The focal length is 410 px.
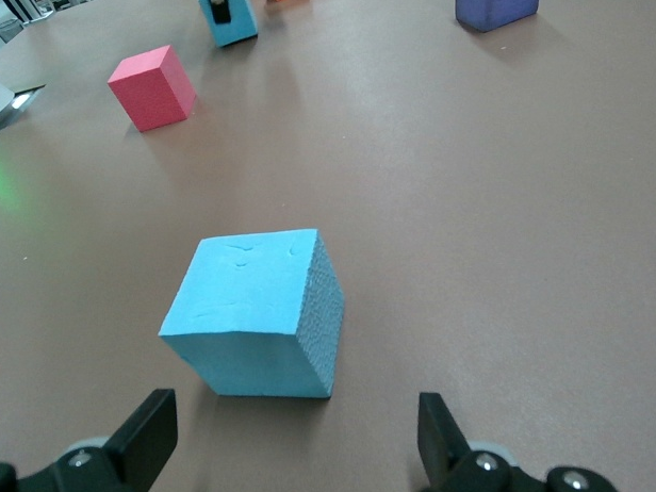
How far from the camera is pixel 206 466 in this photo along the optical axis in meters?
0.191

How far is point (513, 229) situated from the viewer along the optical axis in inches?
9.45

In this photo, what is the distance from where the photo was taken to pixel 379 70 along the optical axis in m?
0.412

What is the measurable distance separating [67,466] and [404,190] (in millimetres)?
238

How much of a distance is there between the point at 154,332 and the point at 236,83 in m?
0.326

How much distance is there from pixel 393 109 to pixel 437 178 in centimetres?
10.3

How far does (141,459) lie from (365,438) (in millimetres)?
97

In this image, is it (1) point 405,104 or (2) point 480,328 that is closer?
(2) point 480,328

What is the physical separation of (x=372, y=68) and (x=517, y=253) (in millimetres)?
270

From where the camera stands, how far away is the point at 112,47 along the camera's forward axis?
709 millimetres

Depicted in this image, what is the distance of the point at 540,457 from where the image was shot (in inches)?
6.34

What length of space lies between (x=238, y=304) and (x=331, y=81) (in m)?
0.315

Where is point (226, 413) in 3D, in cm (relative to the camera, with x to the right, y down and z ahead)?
(-5.1, 8.5, 20.7)

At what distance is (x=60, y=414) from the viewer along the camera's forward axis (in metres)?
0.231

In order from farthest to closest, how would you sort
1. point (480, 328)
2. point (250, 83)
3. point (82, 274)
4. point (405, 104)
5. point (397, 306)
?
point (250, 83) → point (405, 104) → point (82, 274) → point (397, 306) → point (480, 328)

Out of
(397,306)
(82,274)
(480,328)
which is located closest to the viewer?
(480,328)

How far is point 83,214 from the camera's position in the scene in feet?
1.204

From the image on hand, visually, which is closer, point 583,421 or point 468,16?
point 583,421

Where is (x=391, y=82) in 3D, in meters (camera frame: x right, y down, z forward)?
(0.060, -0.154, 0.390)

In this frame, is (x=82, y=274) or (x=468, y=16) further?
(x=468, y=16)

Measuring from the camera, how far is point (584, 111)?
296 mm

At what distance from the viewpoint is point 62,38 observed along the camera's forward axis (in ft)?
2.768

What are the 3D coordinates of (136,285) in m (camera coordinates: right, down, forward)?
(-0.134, 0.028, 0.287)
